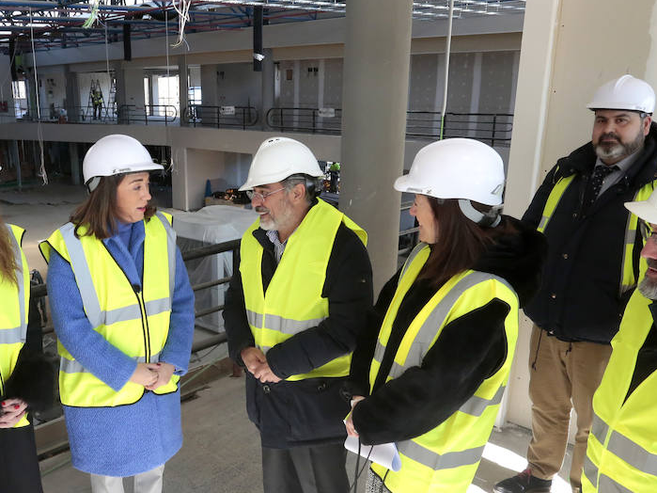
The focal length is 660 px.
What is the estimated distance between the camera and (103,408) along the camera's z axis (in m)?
2.35

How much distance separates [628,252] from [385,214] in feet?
9.97

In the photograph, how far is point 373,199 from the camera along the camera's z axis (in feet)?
18.9

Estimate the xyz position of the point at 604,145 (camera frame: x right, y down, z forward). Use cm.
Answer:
(111, -40, 301)

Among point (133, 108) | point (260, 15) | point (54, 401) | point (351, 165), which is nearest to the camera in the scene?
point (54, 401)

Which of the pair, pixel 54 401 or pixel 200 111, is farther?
pixel 200 111

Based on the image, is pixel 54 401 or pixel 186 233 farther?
pixel 186 233

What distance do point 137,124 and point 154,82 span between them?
304 cm

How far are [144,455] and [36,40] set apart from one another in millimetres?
25404

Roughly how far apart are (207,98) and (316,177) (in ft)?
78.5

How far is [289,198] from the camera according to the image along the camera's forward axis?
2.39 meters

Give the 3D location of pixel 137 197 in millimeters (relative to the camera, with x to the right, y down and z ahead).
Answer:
(-683, -176, 2312)

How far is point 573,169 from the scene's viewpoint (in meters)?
3.11

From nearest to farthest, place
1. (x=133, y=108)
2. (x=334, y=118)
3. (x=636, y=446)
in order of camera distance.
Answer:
(x=636, y=446), (x=334, y=118), (x=133, y=108)

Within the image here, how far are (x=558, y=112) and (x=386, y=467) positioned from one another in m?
2.47

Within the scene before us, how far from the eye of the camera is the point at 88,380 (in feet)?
7.66

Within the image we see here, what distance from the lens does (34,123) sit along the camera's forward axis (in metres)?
24.6

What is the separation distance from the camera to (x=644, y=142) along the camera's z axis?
3.02 meters

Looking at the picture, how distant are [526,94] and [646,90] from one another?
3.00 feet

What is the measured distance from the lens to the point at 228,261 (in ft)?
34.1

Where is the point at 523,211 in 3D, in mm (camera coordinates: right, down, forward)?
(1036, -179, 3888)

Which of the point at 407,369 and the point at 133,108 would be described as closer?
the point at 407,369

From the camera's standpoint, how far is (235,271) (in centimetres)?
269
